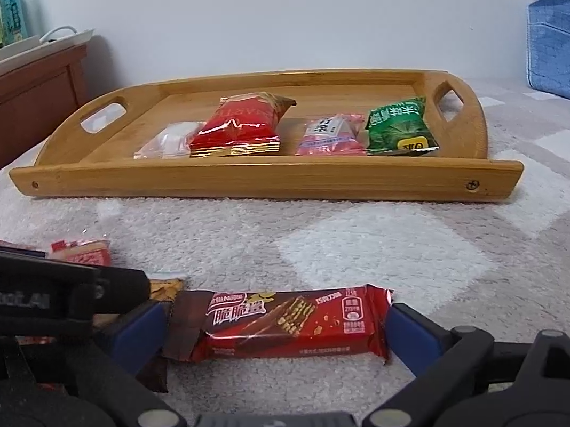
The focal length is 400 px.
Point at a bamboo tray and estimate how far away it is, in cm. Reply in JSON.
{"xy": [77, 153], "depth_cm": 32.9}
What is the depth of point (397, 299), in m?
0.172
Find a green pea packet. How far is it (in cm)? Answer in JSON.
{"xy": [397, 129], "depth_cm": 24.7}
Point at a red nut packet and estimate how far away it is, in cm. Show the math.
Location: (323, 321)
Edges: (276, 292), (277, 356)
Span in pixels = √((277 - 276)² + (356 - 292)²) = 64 px
True span ≈ 2.4 cm
Depth = focal length · true span / span in pixels = 400 · 2.4 / 64 = 15.0 cm
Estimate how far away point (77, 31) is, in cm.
69.5
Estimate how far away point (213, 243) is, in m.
0.220
